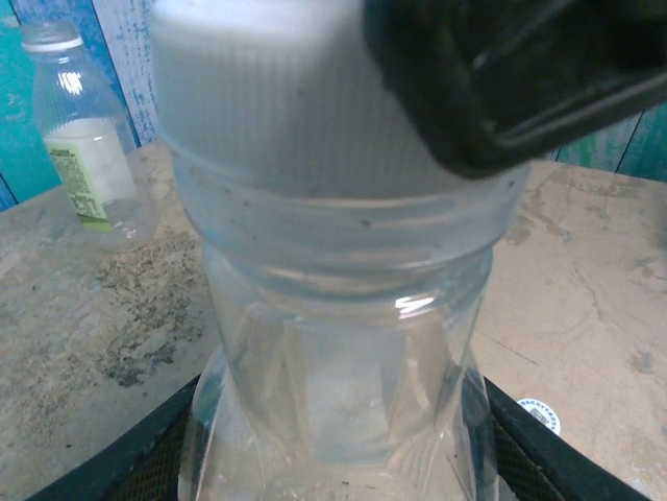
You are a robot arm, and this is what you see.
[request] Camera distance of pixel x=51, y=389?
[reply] 28.4 centimetres
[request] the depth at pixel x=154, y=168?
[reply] 55.5 centimetres
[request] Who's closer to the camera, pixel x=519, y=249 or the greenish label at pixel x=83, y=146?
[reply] the greenish label at pixel x=83, y=146
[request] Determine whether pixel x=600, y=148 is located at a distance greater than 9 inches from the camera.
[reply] yes
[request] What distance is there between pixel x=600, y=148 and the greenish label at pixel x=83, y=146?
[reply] 64.3 centimetres
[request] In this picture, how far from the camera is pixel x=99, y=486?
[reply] 5.7 centimetres
